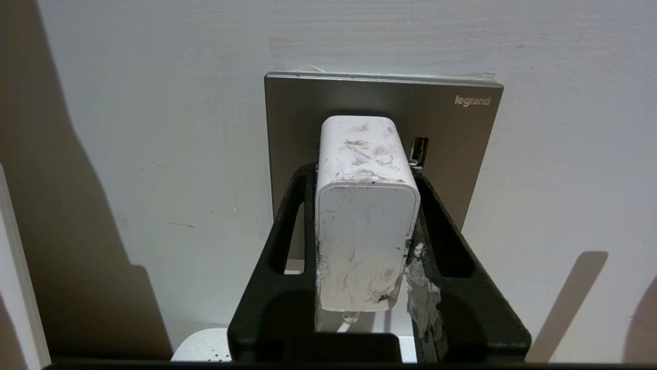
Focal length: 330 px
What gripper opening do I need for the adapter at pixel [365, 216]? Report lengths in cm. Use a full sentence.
To fit around the adapter at pixel [365, 216], the fingers should spread 3.0 centimeters.

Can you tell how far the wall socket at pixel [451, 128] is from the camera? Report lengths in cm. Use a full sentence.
The wall socket at pixel [451, 128] sits 13.2 centimeters from the camera.

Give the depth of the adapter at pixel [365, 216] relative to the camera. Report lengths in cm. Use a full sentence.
Relative to the camera, the adapter at pixel [365, 216] sits at a depth of 9.7 centimeters.

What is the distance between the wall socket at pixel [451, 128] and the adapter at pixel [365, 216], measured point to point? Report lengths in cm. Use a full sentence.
The distance separating the wall socket at pixel [451, 128] and the adapter at pixel [365, 216] is roughly 6.1 centimeters.

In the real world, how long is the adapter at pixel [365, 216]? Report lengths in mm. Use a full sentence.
A ruler laid along the adapter at pixel [365, 216] would read about 71 millimeters.

